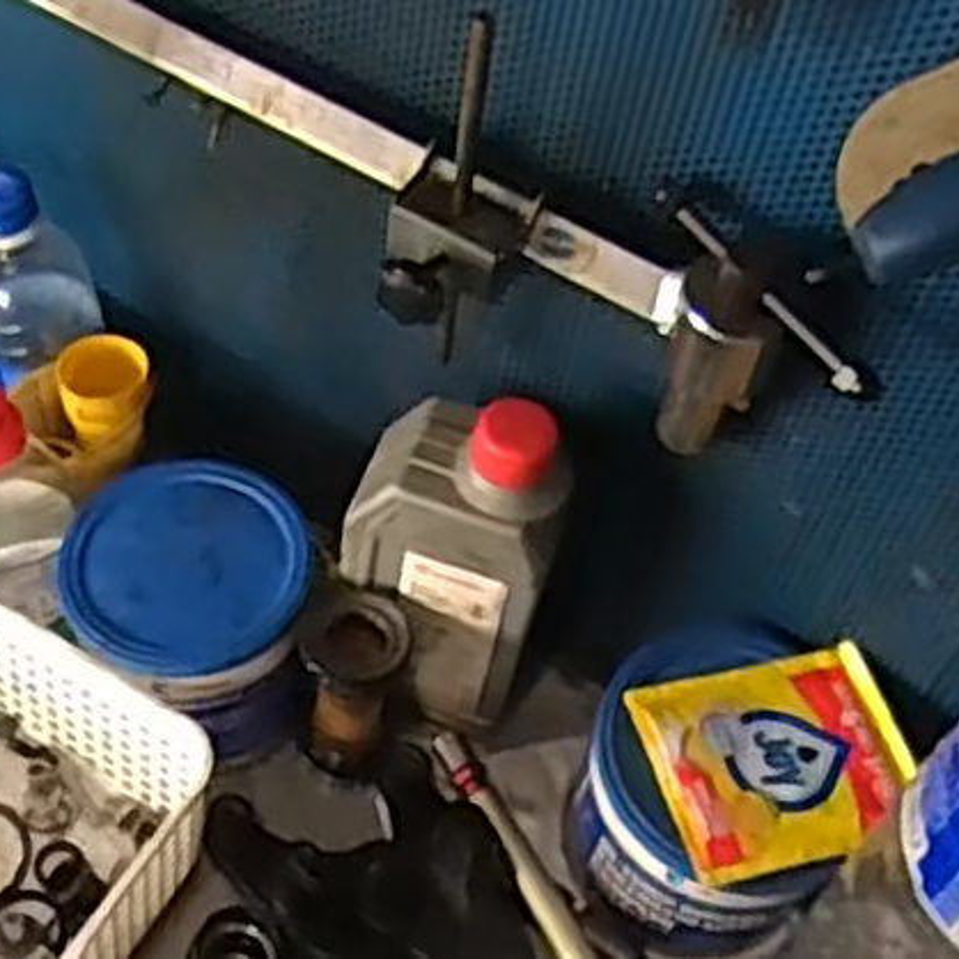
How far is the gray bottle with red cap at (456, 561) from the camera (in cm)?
59.0
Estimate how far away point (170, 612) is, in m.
0.583
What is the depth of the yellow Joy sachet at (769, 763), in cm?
54.6
